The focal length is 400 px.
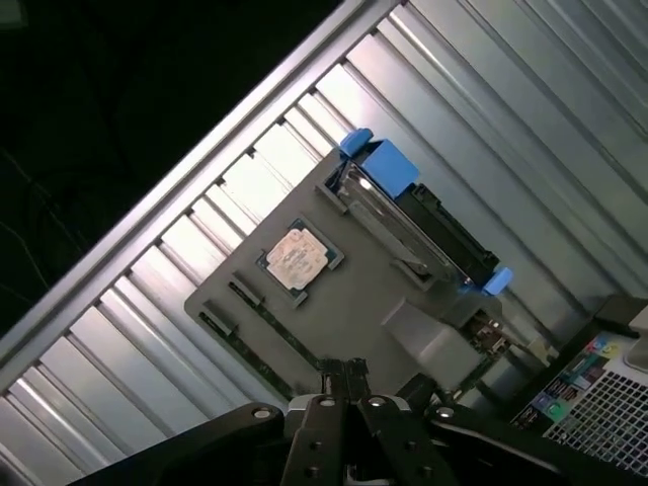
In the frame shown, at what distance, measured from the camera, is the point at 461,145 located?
370 millimetres

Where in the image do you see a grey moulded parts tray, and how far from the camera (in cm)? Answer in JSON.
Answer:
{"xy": [365, 309], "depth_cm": 36.1}

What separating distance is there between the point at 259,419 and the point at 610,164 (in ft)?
1.372

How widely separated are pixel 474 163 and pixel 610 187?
0.134 meters

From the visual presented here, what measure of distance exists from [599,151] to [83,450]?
0.561 metres

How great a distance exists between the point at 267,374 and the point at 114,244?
0.183 metres

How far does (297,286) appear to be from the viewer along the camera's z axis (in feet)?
1.139

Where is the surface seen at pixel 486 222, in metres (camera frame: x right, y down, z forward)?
(0.153, -0.024, 0.372)

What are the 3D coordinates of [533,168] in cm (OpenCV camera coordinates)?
(19.8, -7.5, 37.3)

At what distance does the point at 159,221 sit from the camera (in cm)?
36.4

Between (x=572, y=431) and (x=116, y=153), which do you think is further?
(x=116, y=153)

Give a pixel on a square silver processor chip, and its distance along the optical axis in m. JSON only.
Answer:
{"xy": [298, 259], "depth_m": 0.346}

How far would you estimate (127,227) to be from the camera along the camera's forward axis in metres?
0.362

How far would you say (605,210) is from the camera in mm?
375

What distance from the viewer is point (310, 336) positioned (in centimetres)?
36.0

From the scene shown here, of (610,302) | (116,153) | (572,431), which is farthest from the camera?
(116,153)

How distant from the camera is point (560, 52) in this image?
37.1cm

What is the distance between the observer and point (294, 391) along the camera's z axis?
0.360 m

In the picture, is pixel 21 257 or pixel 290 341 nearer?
pixel 290 341
